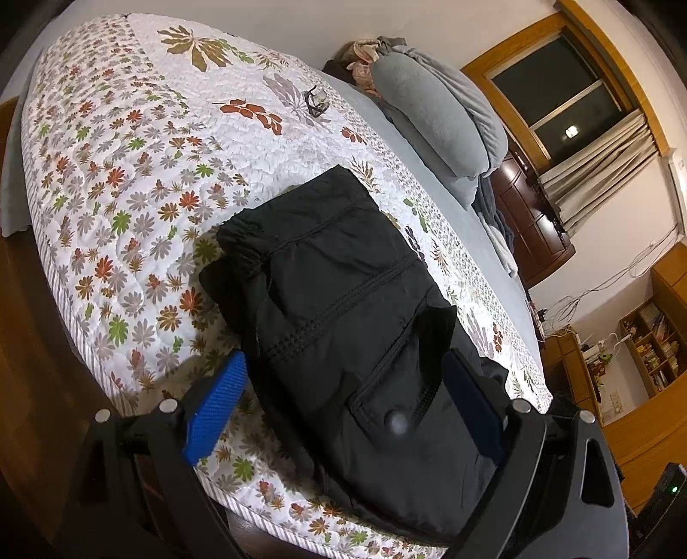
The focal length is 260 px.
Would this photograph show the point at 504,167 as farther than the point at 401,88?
Yes

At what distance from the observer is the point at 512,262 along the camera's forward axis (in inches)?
50.70

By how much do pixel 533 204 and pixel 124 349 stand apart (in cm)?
227.0

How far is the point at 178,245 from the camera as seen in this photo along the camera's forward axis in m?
0.127

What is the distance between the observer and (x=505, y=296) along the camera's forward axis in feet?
2.953

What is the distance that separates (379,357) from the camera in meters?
0.146

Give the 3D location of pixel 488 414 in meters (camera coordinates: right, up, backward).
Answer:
(0.048, -0.044, -0.070)

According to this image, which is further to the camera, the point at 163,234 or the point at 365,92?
the point at 365,92

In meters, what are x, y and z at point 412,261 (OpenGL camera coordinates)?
(0.056, 0.017, -0.211)

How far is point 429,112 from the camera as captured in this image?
89.9 cm

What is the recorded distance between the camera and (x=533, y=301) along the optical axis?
75.25 inches

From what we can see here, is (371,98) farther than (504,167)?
No

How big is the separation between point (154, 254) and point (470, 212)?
1.404 m

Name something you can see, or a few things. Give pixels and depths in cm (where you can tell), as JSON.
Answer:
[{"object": "grey folded duvet", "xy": [434, 112], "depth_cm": 89.5}, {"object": "pocket snap", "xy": [396, 424], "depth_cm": 13.5}, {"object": "floral quilt", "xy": [129, 172]}]

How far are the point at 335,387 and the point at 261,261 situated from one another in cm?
6.8

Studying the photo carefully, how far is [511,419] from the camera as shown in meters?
0.063

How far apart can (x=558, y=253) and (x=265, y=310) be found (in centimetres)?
239.9

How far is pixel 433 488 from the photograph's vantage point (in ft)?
0.443
